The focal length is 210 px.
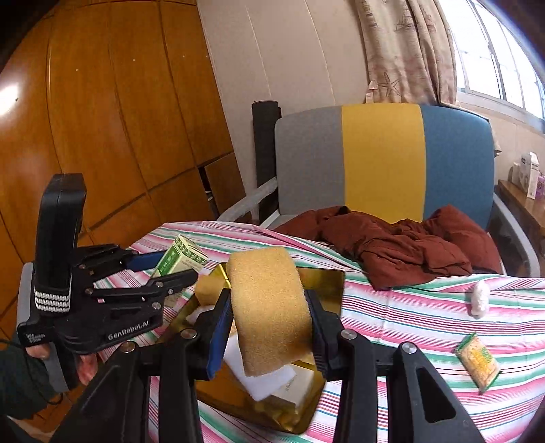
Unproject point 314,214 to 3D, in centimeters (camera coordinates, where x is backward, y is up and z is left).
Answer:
(-78.5, 8.8, -17.8)

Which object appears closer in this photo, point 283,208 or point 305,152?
point 305,152

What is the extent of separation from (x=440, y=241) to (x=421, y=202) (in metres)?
0.446

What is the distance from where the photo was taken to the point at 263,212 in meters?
1.342

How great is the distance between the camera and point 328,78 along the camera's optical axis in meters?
0.879

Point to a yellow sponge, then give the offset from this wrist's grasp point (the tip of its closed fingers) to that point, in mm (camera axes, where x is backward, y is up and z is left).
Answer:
(269, 307), offset (30, 2, 0)

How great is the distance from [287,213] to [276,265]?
1045 millimetres

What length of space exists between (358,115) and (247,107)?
2.647ft

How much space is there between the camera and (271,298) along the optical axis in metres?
0.102

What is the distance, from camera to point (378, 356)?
0.065 metres

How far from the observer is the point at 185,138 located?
110.9cm

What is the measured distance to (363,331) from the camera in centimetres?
28.9

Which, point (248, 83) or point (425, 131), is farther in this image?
point (248, 83)

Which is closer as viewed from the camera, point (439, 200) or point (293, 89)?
point (439, 200)

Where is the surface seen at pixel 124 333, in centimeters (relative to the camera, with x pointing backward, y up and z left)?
(-10.5, -6.4, 9.6)

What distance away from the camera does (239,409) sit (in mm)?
222

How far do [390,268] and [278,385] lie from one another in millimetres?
288

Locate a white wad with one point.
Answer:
(479, 298)

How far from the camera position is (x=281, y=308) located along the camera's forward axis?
0.098 m

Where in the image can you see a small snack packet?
(479, 358)
